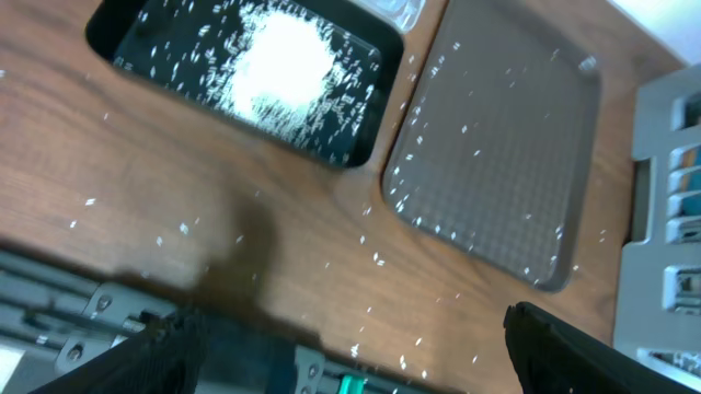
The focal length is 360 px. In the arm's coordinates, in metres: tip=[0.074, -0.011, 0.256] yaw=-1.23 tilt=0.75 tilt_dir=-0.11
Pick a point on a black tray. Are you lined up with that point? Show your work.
Black tray: at (135, 26)
Going straight down, the gripper lands at: (245, 284)
Error right in the image ~ -0.120 m
Error up in the image ~ 0.241 m
Image right, in the arm's axes = (cos(yaw), sin(yaw)) = (cos(-1.23), sin(-1.23)) = (0.334, -0.942)
Image up, in the arm's axes = (-sin(yaw), cos(yaw)) = (0.942, 0.334)
Move = error right * image right + error up * image up = -0.120 * (0.334, -0.942) + 0.241 * (0.942, 0.334) = (0.187, 0.194) m
New position = tip + move = (0.074, -0.011) + (0.187, 0.194) = (0.261, 0.183) m
Length of the move = sqrt(0.187**2 + 0.194**2) = 0.269 m
Lined up (within 0.02 m)? 0.269 >= 0.02, so no
